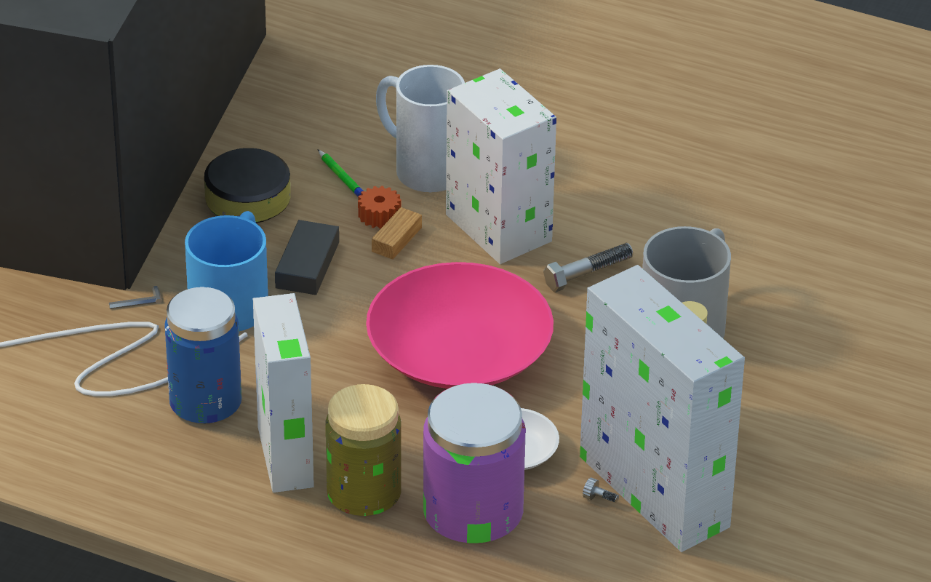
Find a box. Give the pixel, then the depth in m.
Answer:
(500, 165), 3.233 m

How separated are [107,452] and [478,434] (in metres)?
0.372

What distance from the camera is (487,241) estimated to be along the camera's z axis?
3313 mm

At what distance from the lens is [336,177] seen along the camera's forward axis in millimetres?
3410

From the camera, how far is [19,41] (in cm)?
311.0

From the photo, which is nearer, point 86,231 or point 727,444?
point 727,444

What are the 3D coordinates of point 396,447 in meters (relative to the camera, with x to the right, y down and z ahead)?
(-0.061, 0.138, 3.003)

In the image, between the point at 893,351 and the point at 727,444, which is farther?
the point at 893,351

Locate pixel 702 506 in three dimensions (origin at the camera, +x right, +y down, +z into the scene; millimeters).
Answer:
(209, 190, 2991)

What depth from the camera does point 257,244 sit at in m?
3.234

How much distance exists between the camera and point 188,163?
11.141 feet

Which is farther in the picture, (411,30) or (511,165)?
(411,30)

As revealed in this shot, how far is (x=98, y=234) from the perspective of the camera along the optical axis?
3.237m

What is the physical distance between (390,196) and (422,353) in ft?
0.721

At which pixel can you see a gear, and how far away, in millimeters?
(377, 206), 3345 millimeters

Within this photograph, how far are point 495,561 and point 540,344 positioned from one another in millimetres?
265

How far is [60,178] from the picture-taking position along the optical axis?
320.4 centimetres

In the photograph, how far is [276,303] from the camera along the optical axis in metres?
3.020

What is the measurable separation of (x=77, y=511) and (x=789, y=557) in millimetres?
637
